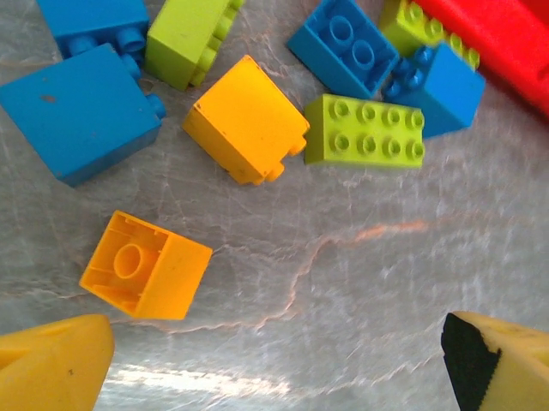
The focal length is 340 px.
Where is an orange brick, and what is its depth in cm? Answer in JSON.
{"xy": [147, 265], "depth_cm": 12.1}
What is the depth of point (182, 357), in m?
0.15
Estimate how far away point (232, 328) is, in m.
0.16
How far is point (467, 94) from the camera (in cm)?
18.2
